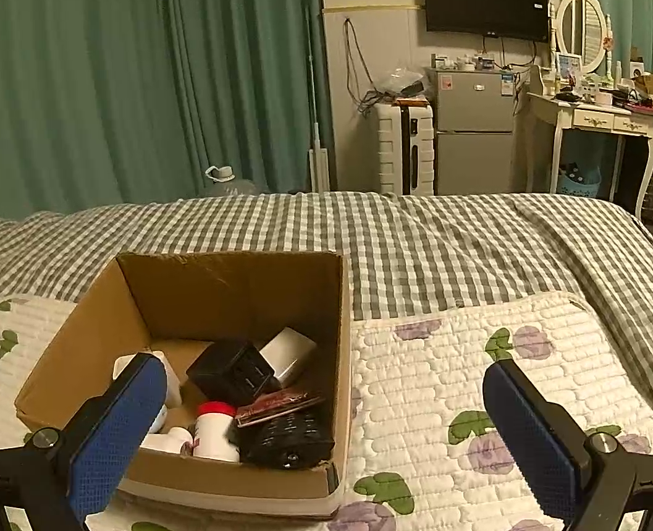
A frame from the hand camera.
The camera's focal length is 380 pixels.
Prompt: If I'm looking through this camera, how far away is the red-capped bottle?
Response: 25.9cm

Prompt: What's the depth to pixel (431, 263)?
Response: 43.6cm

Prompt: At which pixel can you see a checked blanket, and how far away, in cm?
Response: (451, 241), 48.1cm

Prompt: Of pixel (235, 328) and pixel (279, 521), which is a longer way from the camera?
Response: Pixel (235, 328)

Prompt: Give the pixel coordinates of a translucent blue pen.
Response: This image doesn't seem to have a translucent blue pen in it.

